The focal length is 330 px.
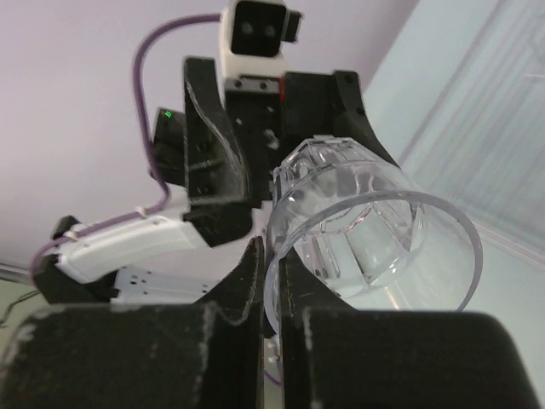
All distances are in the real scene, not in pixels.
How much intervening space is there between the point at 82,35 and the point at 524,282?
2.513 feet

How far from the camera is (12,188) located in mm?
659

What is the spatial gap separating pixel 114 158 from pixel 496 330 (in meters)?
0.761

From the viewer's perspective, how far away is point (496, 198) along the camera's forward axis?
1.357 ft

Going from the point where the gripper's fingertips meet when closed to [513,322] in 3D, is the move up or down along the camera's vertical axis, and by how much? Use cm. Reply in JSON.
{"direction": "down", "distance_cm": 10.7}

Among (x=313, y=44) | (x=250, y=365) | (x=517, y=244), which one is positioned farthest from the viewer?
(x=313, y=44)

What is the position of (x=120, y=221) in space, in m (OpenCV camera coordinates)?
(-0.190, 0.019, 0.405)

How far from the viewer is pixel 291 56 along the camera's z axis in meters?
0.723

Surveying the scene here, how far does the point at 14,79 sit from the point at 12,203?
0.245 m

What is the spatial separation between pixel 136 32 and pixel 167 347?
0.717m

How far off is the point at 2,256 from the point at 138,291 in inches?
18.15

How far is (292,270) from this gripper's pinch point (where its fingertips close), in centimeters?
4.7

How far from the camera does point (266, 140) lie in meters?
0.265

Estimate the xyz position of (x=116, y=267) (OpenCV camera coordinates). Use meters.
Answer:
(-0.201, 0.077, 0.416)

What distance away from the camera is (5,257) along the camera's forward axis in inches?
28.07

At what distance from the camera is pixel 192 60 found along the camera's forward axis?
0.230 meters

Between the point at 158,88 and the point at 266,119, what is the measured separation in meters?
0.488

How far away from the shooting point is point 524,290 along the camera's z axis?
0.355 metres

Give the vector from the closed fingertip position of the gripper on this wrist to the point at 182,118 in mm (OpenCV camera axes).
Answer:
(-86, -98, 158)

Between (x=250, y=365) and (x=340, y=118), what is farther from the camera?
(x=340, y=118)

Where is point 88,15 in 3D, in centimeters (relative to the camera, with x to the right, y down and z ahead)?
(-33.3, -33.7, 58.1)

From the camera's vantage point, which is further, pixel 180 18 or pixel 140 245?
pixel 180 18

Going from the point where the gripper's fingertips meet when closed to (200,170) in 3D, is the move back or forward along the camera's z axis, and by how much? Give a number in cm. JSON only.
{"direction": "forward", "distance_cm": 8.3}

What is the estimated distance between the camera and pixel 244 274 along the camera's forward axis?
0.099 m

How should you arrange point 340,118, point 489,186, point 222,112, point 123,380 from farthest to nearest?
point 489,186 > point 340,118 > point 222,112 > point 123,380

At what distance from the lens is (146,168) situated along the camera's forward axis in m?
0.721

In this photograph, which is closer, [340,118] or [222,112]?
[222,112]
